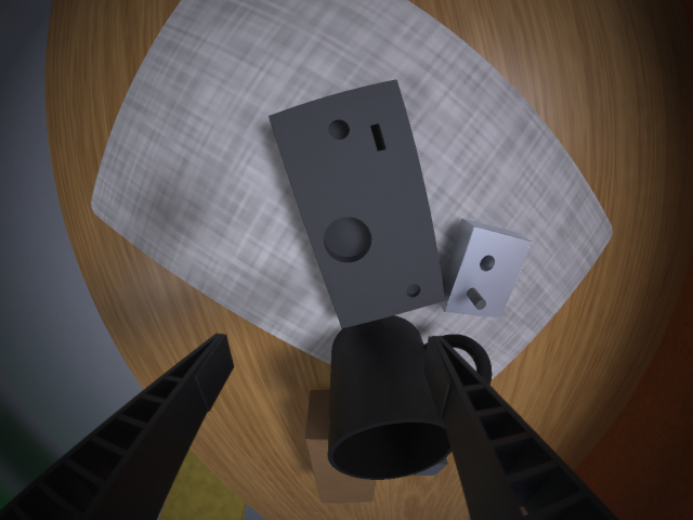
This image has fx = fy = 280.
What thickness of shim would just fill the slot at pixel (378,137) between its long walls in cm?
0.5
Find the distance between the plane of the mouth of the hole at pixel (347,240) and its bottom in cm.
0.9
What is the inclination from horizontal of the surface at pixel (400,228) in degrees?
0
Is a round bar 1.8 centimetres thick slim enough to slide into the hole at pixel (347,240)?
yes
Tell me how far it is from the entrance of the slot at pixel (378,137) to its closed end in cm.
1.0
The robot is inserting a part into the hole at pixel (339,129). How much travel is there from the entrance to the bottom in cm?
0.8
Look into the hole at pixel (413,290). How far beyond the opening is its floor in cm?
0.4
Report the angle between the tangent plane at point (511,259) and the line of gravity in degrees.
90
